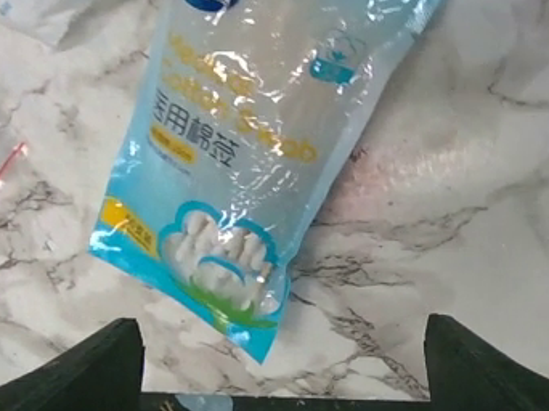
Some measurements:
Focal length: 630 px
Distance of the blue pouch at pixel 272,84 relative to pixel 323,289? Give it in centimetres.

8.7 centimetres

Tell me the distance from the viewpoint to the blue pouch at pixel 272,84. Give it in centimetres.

21.4 centimetres

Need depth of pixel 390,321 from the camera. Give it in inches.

9.6 inches

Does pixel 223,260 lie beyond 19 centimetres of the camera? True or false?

True

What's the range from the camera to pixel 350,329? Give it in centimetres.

25.5 centimetres

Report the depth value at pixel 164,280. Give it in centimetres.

27.4 centimetres

